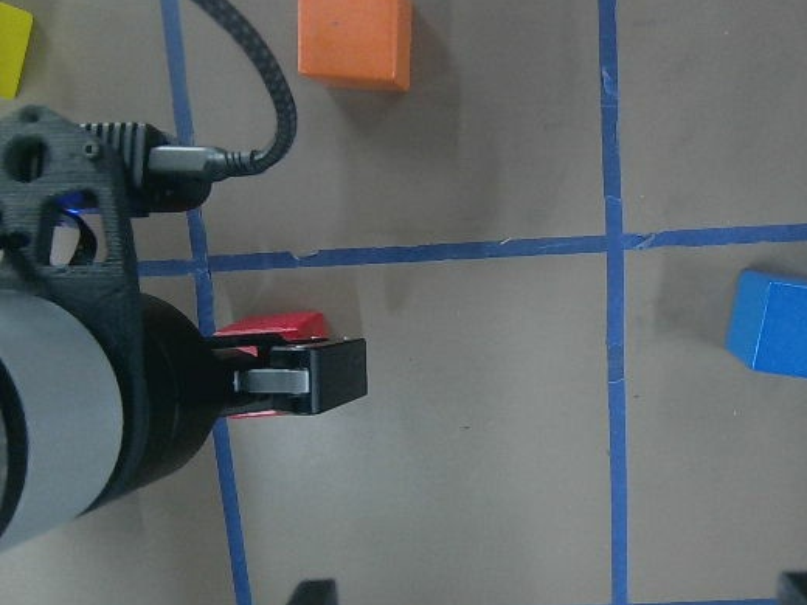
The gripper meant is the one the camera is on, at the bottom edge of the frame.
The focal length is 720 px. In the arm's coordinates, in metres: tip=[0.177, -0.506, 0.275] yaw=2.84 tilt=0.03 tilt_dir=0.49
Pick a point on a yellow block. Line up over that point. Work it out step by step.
Yellow block: pixel (16, 20)
Spot straight below the gripper: (531, 365)
Error right in the picture ≈ -0.277 m
Error up in the picture ≈ 0.202 m
Picture right, in the arm's axes = (cos(yaw), sin(yaw)) = (cos(2.84), sin(2.84)) = (-0.955, 0.297)
Picture up, in the arm's axes = (-sin(yaw), cos(yaw)) = (-0.297, -0.955)
Move = error right × picture right + error up × picture up = -0.277 × (-0.955, 0.297) + 0.202 × (-0.297, -0.955) = (0.205, -0.275) m
New position = tip + move = (0.177, -0.506) + (0.205, -0.275) = (0.382, -0.781) m
Length of the move = √(0.205² + (-0.275)²) = 0.343 m
Lined up before moving (within 0.02 m)? 0.343 ≥ 0.02, so no
